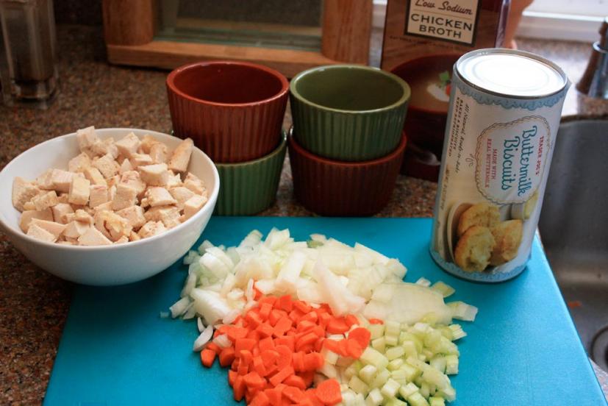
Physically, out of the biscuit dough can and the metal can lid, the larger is the biscuit dough can.
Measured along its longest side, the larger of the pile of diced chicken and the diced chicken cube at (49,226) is the pile of diced chicken.
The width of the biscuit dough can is 7 cm.
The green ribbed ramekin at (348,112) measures 9 cm across.
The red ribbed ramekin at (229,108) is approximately 9 cm in width.
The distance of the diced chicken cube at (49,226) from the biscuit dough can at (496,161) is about 31 cm.
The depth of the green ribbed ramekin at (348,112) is 81 cm.
